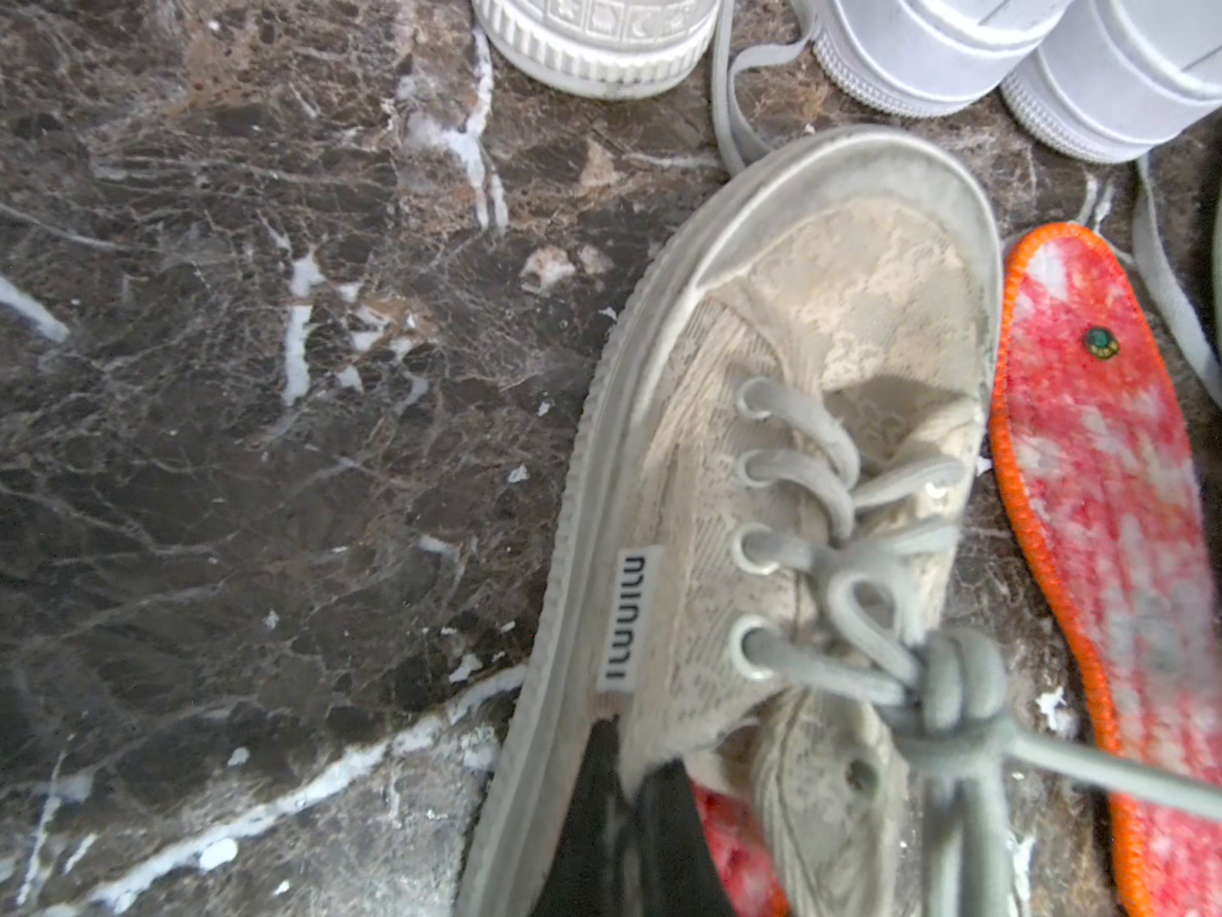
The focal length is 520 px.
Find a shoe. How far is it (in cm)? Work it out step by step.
Location: (609, 49)
Endpoints: (498, 49), (705, 49)
Size in the image = 705 − 498 = 207 px
Physical size ≈ 6.3 cm
Depth = focal length × physical size ÷ size in the image = 520 × 6.3 ÷ 207 = 15.8 cm
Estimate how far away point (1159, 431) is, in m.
0.181
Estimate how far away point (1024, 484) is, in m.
0.176
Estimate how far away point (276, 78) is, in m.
0.147
